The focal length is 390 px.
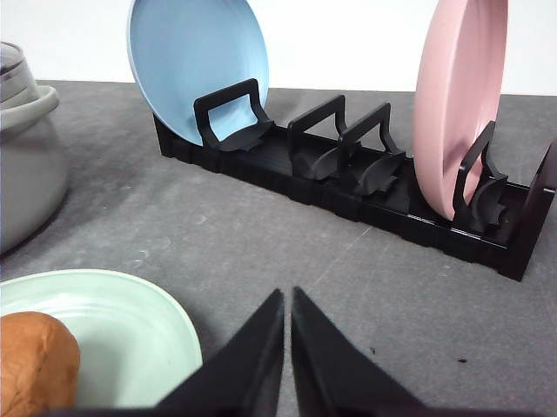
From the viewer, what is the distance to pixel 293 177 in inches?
15.25

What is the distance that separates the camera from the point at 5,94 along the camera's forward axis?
0.29 metres

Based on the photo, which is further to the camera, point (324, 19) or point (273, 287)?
point (324, 19)

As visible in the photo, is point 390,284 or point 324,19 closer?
point 390,284

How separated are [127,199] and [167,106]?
0.359 ft

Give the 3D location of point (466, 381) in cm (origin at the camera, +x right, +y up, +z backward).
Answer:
(10.4, -10.1, -23.0)

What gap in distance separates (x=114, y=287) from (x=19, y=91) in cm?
17.4

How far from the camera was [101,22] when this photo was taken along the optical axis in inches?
28.31

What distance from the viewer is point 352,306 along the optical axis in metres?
0.28

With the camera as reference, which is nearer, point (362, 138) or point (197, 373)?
point (197, 373)

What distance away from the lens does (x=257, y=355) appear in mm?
84

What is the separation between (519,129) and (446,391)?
44.0 centimetres

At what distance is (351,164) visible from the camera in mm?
430

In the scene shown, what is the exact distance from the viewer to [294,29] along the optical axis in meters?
0.67

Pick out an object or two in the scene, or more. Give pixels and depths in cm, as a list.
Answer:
- blue plate (196, 65): 46.8 cm
- pink plate (460, 96): 36.2 cm
- black dish rack (348, 186): 36.6 cm

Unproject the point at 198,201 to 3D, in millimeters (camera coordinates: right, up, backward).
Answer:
(-89, 6, -400)

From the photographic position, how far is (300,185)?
385 mm

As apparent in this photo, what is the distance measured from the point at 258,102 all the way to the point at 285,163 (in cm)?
10.6
